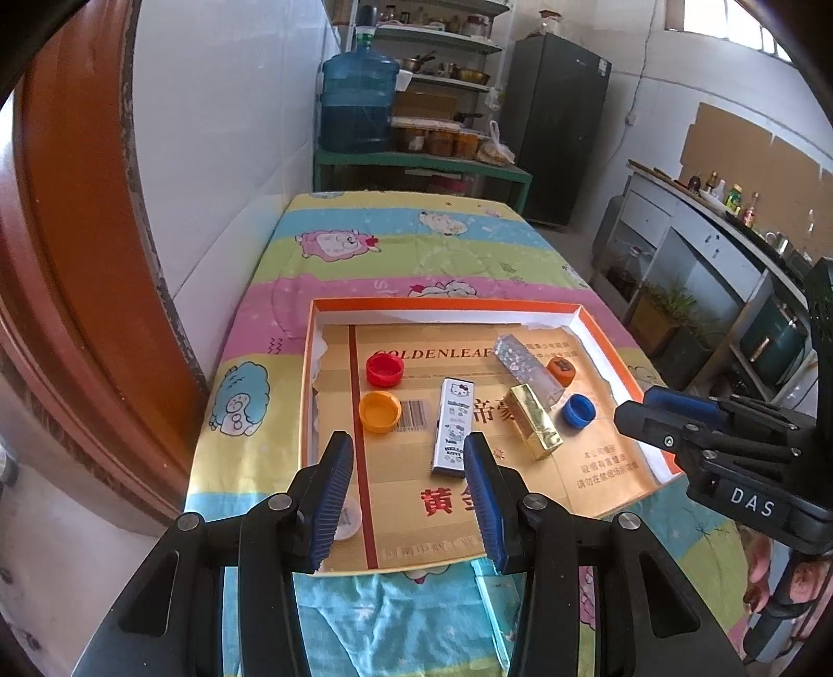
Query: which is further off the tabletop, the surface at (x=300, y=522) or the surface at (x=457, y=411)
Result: the surface at (x=300, y=522)
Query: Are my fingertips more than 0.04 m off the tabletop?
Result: yep
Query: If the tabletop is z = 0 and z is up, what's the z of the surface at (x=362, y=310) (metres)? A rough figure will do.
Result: ~0.02 m
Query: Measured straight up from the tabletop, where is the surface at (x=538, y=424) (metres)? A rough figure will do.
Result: ~0.02 m
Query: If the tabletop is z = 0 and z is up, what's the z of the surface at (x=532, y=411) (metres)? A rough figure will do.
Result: ~0.02 m
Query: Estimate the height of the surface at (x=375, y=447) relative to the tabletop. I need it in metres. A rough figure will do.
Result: ~0.00 m
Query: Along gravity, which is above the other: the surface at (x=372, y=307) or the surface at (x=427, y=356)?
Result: the surface at (x=372, y=307)
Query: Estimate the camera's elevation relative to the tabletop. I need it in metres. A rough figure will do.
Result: ~0.21 m
